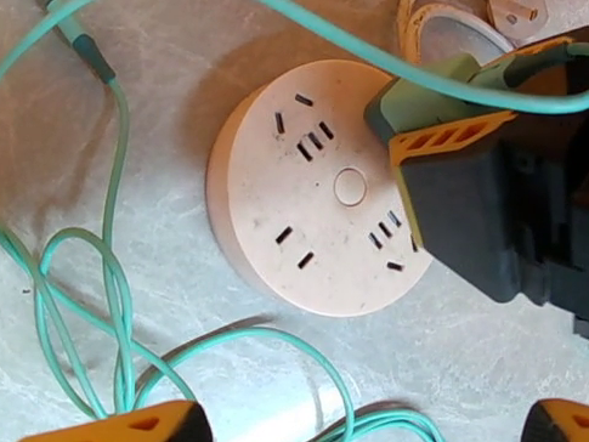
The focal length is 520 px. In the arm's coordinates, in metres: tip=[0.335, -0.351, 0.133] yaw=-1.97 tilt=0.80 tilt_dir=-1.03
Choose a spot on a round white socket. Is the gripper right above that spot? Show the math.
Round white socket: at (307, 219)
Going straight down, the gripper lands at: (204, 322)
Error right in the image ≈ 0.031 m
Error up in the image ≈ 0.042 m
Image right, in the arm's axes = (cos(yaw), sin(yaw)) = (cos(-1.97), sin(-1.97)) = (-0.389, -0.921)
Image up, in the arm's axes = (-sin(yaw), cos(yaw)) = (0.921, -0.389)
Move = error right × image right + error up × image up = 0.031 × (-0.389, -0.921) + 0.042 × (0.921, -0.389) = (0.027, -0.045) m
New position = tip + move = (0.335, -0.351) + (0.027, -0.045) = (0.362, -0.396) m
Length of the move = √(0.027² + (-0.045)²) = 0.052 m
Lined up (within 0.02 m)? 0.052 ≥ 0.02, so no
